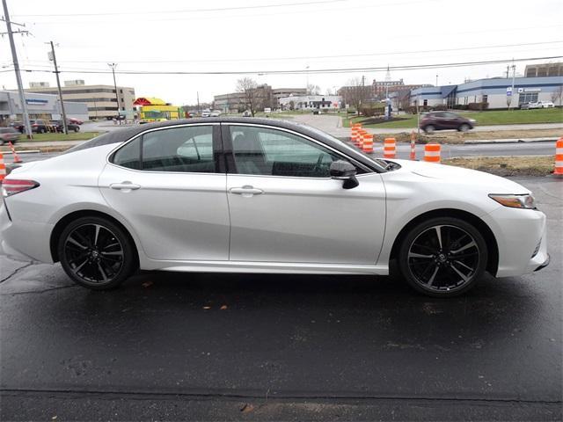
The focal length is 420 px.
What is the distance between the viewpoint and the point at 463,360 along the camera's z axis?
286cm

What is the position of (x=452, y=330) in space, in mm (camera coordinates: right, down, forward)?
(1316, 916, 3244)

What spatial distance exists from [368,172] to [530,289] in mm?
1898

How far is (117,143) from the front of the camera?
407 centimetres

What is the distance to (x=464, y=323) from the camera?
10.9 feet

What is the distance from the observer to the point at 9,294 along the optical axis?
4141 millimetres

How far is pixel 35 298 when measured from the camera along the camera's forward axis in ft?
13.3

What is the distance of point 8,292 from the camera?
420 cm

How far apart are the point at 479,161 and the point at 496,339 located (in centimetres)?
1042

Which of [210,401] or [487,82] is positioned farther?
[487,82]

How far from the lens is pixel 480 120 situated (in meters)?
40.0

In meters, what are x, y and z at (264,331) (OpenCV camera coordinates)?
(-0.13, 0.94, 3.30)

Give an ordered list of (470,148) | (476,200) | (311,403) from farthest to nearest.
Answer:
(470,148) → (476,200) → (311,403)

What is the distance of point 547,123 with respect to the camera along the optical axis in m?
34.9

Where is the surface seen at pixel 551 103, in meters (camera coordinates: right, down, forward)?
(43.77, -17.50, 68.50)

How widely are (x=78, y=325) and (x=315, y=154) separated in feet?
8.10

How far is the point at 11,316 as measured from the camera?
12.1 feet

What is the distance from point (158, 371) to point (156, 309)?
3.25ft

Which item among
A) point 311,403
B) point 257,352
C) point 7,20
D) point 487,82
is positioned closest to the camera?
point 311,403

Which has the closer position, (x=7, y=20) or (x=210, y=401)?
(x=210, y=401)

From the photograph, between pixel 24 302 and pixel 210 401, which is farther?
pixel 24 302

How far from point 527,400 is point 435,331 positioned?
0.84 metres

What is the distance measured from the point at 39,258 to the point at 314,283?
2.69 metres
